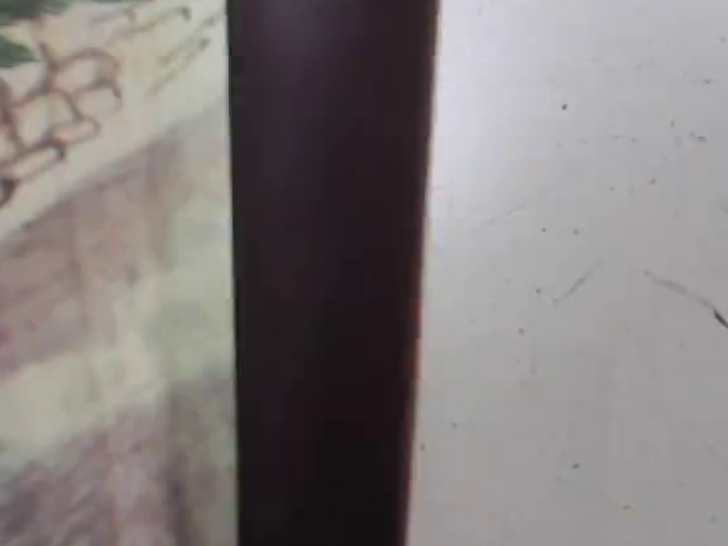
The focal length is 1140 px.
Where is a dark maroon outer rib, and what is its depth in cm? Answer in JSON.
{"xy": [334, 33], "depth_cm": 8.6}
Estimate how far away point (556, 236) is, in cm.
22.4
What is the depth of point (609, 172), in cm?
22.0
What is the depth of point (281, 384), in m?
0.097
